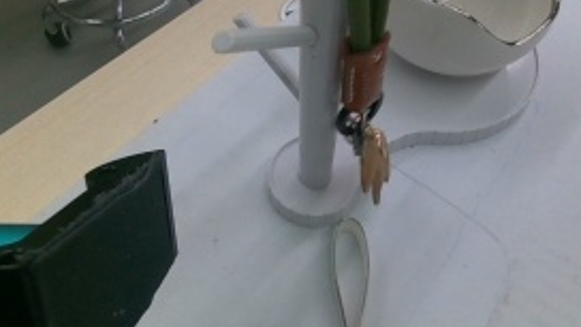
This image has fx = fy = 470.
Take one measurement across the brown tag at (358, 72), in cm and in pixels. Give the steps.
Actual size ≈ 1.7 cm
Opposite edges: (342, 72), (383, 72)
Size in the image = 383 - 342 = 41 px
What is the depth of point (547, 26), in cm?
29.2
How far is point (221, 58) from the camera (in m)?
0.369
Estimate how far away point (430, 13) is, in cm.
26.3
